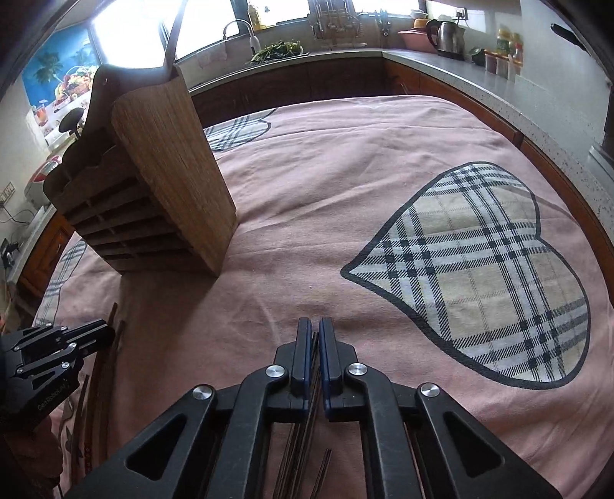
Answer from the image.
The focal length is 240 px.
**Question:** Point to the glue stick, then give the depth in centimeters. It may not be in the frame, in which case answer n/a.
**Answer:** n/a

**Question:** Estimate depth: the pink cloth at 345,192. Tell me briefly. It may not be in the frame, in which case answer n/a.
**Answer:** It's roughly 19.1 cm from the lens.

